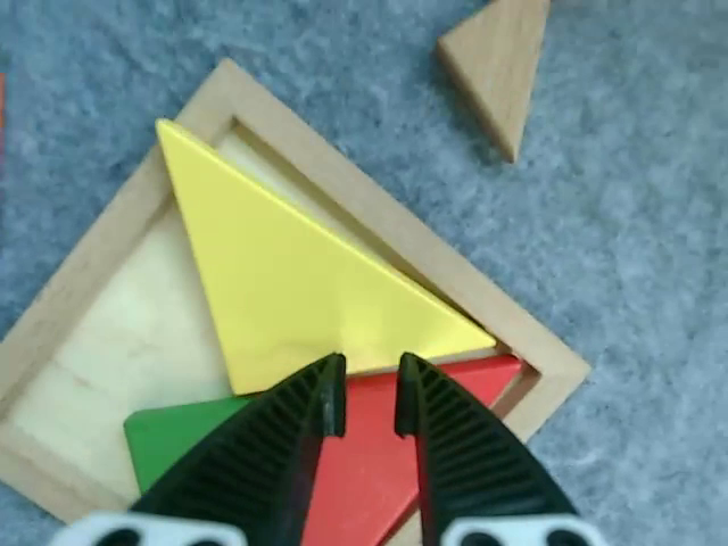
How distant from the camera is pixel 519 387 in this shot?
0.442 feet

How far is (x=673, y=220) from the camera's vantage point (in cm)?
13.5

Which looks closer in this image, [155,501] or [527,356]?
[155,501]

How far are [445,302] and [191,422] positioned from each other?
0.070m

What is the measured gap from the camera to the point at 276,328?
0.125 metres

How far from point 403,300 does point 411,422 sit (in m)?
0.030

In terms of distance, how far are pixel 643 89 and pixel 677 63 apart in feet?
0.035

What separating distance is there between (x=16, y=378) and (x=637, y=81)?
16.9cm

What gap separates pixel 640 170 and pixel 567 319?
0.043 m

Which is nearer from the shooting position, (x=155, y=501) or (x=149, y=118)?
(x=155, y=501)

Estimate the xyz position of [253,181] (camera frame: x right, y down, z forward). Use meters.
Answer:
(-0.028, -0.021, 0.117)

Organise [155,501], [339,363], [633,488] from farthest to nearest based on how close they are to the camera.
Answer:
[633,488], [339,363], [155,501]

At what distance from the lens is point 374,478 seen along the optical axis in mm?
133

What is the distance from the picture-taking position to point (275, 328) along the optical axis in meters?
0.125

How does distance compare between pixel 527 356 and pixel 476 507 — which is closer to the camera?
pixel 476 507

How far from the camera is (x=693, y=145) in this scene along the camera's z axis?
5.20 inches

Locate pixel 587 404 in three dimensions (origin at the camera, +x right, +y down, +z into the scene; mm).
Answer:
(58, 36, 142)

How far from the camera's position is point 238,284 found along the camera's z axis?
4.81 inches

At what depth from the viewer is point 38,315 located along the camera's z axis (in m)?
0.122

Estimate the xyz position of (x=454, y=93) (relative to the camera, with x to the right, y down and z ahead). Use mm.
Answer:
(19, -44, 127)

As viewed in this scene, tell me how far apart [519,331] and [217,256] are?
76 millimetres

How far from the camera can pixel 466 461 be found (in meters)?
0.088

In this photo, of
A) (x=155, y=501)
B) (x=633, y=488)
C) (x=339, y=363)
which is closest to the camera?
(x=155, y=501)
